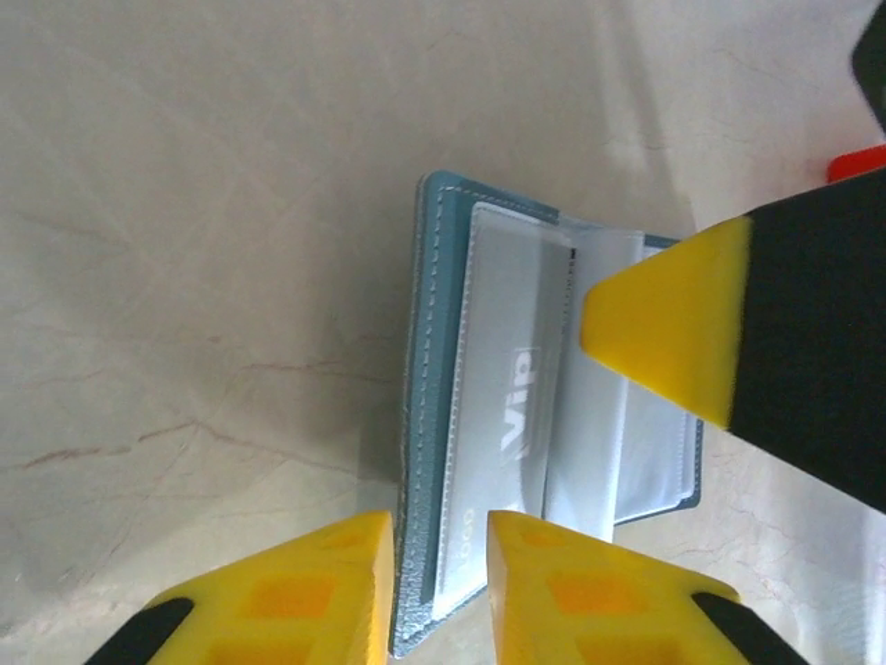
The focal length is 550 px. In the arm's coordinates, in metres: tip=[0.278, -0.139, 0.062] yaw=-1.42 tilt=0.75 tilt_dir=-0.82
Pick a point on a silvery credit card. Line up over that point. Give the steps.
Silvery credit card: at (505, 416)
Spot straight below the gripper: (322, 475)
Error right in the picture ≈ 0.038 m
Error up in the picture ≈ 0.012 m
Picture right, in the arm's axes = (cos(yaw), sin(yaw)) = (cos(-1.42), sin(-1.42)) = (0.150, -0.989)
Picture up, in the arm's axes = (-sin(yaw), cos(yaw)) = (0.989, 0.150)
Move = error right * picture right + error up * picture up = 0.038 * (0.150, -0.989) + 0.012 * (0.989, 0.150) = (0.018, -0.036) m
New position = tip + move = (0.278, -0.139) + (0.018, -0.036) = (0.296, -0.175) m
Distance to move = sqrt(0.018^2 + (-0.036)^2) = 0.040 m
Lined up before the move (within 0.02 m)? 0.040 >= 0.02, so no
